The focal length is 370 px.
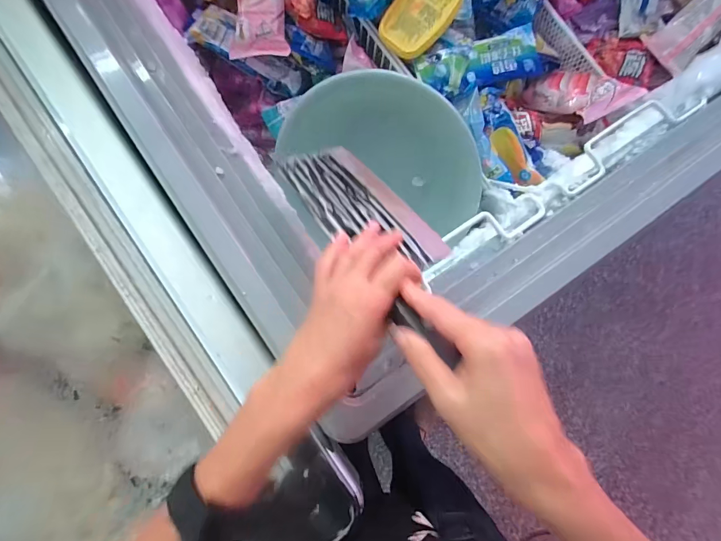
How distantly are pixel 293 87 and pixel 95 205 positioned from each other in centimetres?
34.7

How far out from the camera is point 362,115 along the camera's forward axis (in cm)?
54.1

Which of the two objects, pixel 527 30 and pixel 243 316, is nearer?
pixel 243 316

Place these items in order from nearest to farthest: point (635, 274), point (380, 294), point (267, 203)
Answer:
1. point (380, 294)
2. point (267, 203)
3. point (635, 274)

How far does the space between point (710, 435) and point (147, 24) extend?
6.129 ft

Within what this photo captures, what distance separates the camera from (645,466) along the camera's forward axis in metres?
1.356

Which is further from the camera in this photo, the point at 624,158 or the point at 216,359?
the point at 624,158

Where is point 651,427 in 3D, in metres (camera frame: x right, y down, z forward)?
(1.013, 0.547, 1.296)

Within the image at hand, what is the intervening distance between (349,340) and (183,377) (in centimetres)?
23.1

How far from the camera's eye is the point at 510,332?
0.237 m

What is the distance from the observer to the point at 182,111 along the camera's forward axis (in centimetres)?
40.2

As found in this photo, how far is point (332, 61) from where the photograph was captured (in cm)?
61.7

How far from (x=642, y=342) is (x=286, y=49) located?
57.16 inches

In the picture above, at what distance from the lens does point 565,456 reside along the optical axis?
0.217m

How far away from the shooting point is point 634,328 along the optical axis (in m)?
1.318

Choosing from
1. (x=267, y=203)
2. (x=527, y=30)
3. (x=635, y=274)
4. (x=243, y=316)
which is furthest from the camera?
(x=635, y=274)

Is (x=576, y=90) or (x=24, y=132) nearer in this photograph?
(x=24, y=132)

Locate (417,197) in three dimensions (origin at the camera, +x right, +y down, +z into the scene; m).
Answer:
(0.094, -0.121, 0.618)

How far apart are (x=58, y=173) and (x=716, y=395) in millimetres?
1750

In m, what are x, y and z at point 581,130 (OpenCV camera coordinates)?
(0.348, -0.221, 0.585)

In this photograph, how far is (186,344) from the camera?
1.283ft

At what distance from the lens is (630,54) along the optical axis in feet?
1.950

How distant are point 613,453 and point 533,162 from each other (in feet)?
4.393
